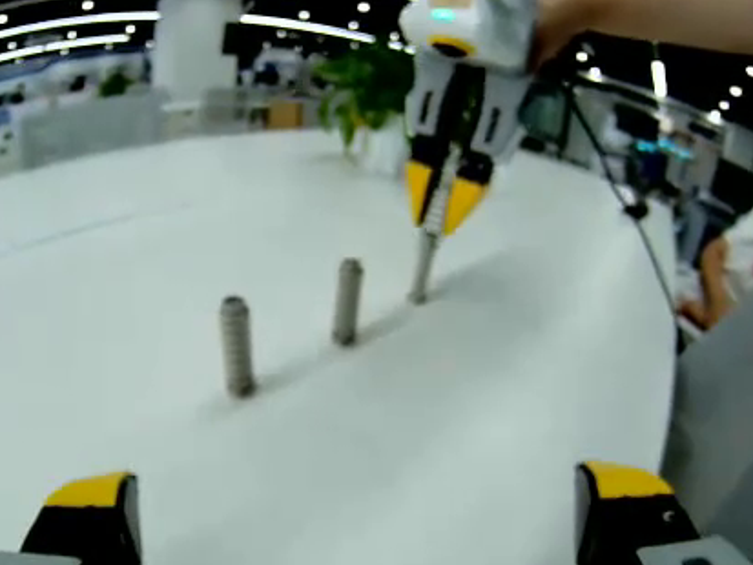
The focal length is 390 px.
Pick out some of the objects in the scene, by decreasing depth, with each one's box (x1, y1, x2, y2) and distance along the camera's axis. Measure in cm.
- green potted plant: [98, 67, 131, 98]; 219.3 cm
- green potted plant: [315, 42, 414, 175]; 63.1 cm

